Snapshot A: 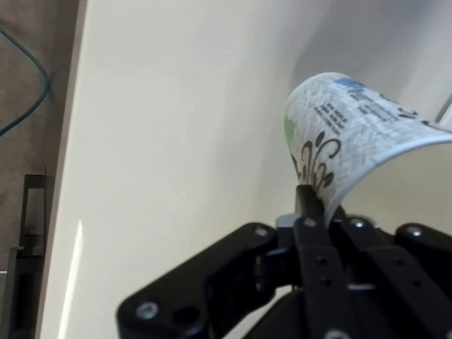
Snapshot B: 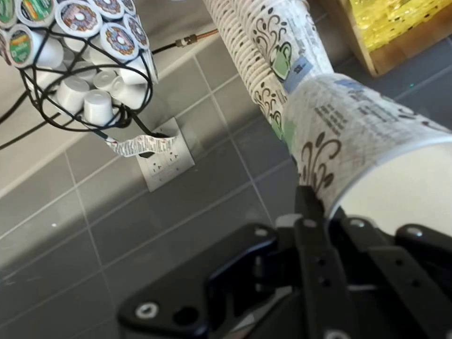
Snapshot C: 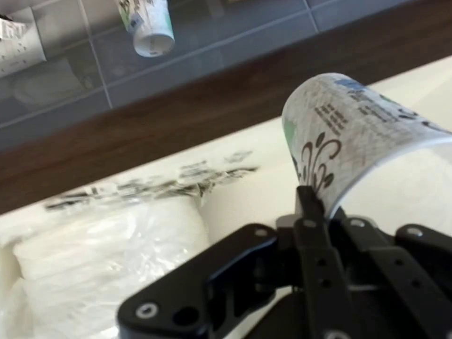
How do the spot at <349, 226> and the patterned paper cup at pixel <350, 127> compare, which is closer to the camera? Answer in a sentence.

The spot at <349, 226> is in front.

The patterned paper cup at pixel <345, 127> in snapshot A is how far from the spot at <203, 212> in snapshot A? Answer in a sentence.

They're about 16.8 cm apart.

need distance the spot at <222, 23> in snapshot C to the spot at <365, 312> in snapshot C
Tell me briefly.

Just about 63.3 cm.

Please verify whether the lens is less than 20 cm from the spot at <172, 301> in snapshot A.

Yep.

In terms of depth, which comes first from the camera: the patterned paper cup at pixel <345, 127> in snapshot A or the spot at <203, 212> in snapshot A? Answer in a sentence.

I'd say the patterned paper cup at pixel <345, 127> in snapshot A.

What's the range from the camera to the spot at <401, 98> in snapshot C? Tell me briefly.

36.0 cm or so.

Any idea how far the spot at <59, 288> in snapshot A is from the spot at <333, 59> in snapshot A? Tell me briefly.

Straight line: 27.1 cm.

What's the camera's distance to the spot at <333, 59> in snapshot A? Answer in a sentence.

That's 26.0 cm.

